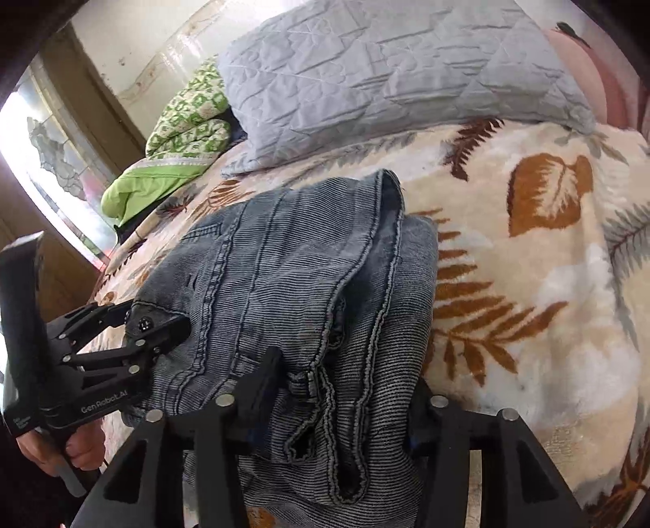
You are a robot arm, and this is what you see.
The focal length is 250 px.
what depth is the point at (497, 346) at
Measure in inches.

Roughly 4.5 inches.

Find the distance between the point at (133, 234) and the camera. Measure in inches.

It's about 18.0 inches away.

How much distance separates the camera from the point at (487, 423) (inches)?

The depth is 2.5 inches.

Depth check: which is nearer the camera, the point at (430, 175) or the point at (216, 267)?

the point at (216, 267)

Quick one: depth of the point at (167, 353) (inches)?

5.6 inches from the camera.

If you measured straight from the point at (497, 346) to the point at (167, 353) with a ruler, what would you get (inches)?

Best guess: 8.2 inches.

What's the depth of the point at (304, 339) in this frame (inches)?

4.0 inches from the camera.

I want to know how far the point at (216, 267) is from the point at (304, 339). Measure in inches.

Just about 3.9 inches.

